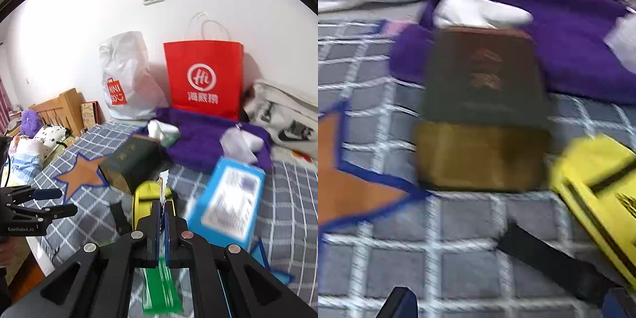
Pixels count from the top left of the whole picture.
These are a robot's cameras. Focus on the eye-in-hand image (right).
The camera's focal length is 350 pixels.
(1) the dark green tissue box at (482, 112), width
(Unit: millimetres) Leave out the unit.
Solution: 76
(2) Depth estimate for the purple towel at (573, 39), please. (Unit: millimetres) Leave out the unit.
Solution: 379
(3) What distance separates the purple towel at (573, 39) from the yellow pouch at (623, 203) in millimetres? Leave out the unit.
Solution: 252
